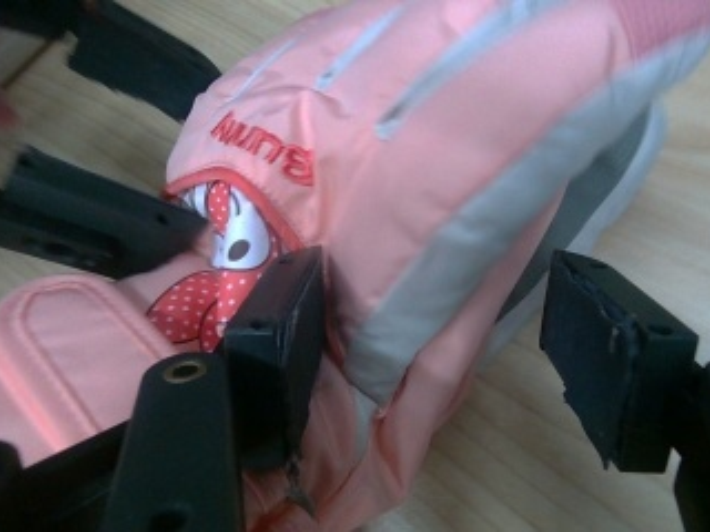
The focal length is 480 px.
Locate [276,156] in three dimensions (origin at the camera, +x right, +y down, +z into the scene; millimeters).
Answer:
(-17, -24, 108)

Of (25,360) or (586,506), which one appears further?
(586,506)

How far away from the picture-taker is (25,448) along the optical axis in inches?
2.81

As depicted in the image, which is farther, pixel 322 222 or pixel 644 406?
pixel 322 222

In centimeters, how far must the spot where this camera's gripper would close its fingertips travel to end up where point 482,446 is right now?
5.6

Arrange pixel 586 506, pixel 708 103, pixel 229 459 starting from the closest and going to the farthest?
pixel 229 459 → pixel 586 506 → pixel 708 103

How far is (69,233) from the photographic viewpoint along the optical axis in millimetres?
105

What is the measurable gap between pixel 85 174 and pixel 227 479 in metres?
0.086

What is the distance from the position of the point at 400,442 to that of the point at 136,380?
56mm

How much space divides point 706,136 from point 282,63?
0.464ft

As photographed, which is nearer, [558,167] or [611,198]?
[558,167]

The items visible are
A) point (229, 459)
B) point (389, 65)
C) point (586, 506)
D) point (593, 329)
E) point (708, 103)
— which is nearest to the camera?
point (229, 459)

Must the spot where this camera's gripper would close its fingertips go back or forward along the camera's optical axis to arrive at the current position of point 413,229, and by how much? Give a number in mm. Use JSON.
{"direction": "back", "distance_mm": 18}

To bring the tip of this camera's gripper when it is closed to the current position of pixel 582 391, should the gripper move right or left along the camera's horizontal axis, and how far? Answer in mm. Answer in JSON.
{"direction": "right", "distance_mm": 24}

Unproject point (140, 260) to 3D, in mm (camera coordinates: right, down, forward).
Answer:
(-49, -1, 115)

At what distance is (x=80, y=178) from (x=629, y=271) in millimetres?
150

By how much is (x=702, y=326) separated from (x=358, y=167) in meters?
0.114

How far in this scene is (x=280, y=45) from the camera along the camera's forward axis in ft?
0.410

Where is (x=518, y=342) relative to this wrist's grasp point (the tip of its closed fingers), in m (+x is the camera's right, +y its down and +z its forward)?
(0.033, 0.017, 0.033)

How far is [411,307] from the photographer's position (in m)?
0.098

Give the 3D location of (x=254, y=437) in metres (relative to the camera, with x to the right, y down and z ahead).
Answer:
(-0.015, 0.025, 0.072)

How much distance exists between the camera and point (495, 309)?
0.088 m

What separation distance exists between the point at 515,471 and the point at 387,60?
11.2 centimetres

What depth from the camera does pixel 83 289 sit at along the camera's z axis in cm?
10.2

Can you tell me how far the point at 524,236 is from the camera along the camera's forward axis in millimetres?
84

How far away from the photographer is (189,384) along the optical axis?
0.207ft

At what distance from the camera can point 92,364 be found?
0.079 m
